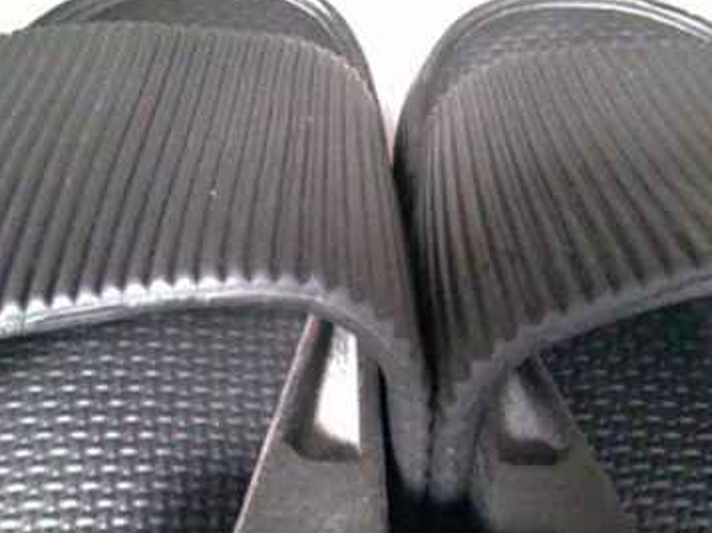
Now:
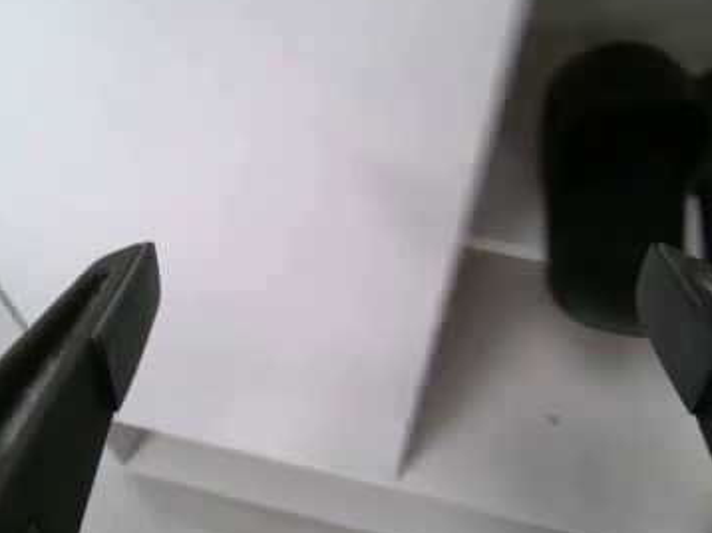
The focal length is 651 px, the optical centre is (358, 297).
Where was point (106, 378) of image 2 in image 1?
on the gripper
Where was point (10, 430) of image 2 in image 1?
on the gripper
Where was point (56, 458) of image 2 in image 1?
on the gripper
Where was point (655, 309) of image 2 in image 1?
on the gripper
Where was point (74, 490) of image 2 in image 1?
on the gripper
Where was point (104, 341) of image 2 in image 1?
on the gripper
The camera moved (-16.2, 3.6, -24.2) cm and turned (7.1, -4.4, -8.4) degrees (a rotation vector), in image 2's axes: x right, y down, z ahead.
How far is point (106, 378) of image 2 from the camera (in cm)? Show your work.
Same point in image 1: it moves with the camera, so can't triangulate
Estimated depth ~ 10.2 cm
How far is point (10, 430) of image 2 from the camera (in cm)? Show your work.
Same point in image 1: it moves with the camera, so can't triangulate
Estimated depth ~ 8.2 cm
